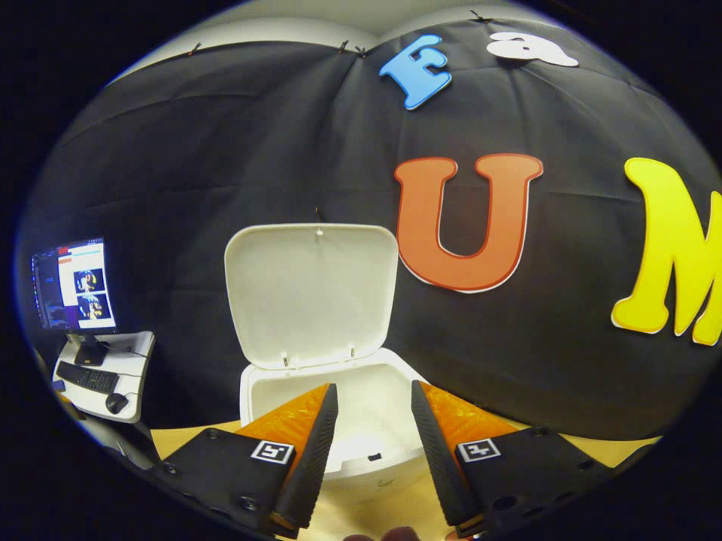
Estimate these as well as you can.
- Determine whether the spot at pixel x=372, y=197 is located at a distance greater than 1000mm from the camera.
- no
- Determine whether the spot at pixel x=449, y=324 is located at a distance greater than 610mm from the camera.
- no
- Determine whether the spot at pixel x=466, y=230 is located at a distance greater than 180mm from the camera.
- yes
